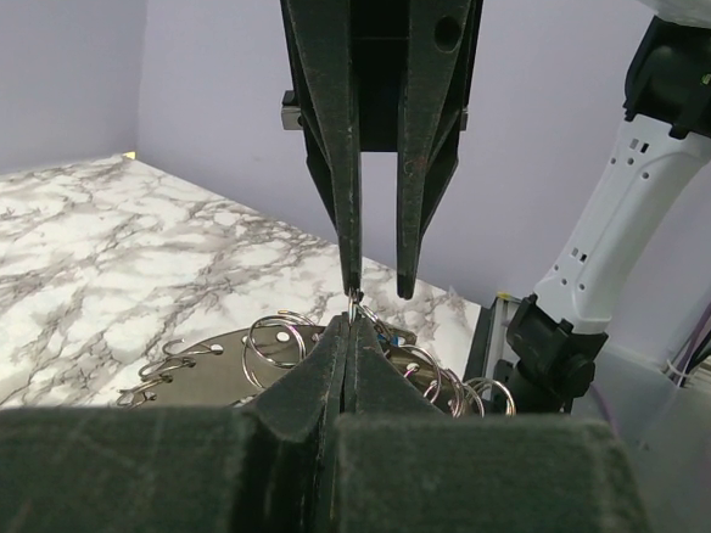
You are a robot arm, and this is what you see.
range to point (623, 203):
39 cm
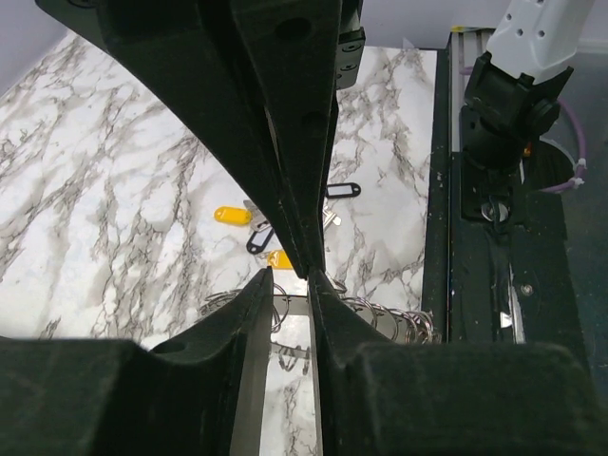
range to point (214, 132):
10 cm
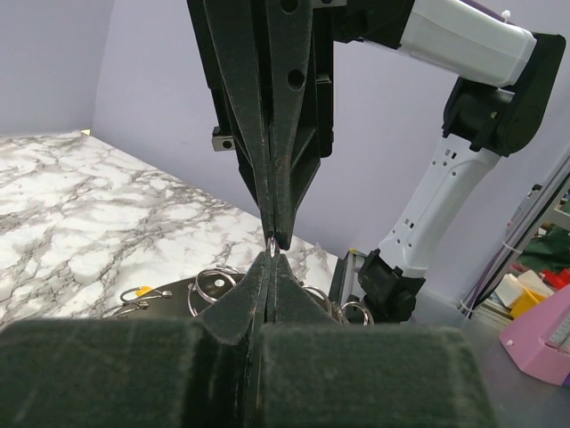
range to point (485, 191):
73 cm
